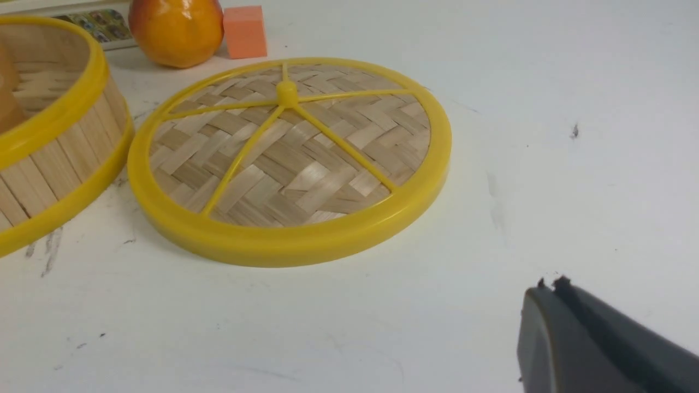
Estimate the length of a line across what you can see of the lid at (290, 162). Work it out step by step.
True span ≈ 20.8 cm
Endpoints: (131, 182), (451, 142)
Span in pixels = √((451 − 131)² + (182 − 142)²) = 322 px
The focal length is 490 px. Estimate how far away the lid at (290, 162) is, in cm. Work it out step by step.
Distance = focal length × true span / span in pixels = 490 × 20.8 / 322 = 31.7 cm
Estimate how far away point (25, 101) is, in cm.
37.7
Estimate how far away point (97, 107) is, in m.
0.32
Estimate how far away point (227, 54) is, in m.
0.48
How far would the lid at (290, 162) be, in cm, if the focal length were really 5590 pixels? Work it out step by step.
Distance = focal length × true span / span in pixels = 5590 × 20.8 / 322 = 361.1 cm
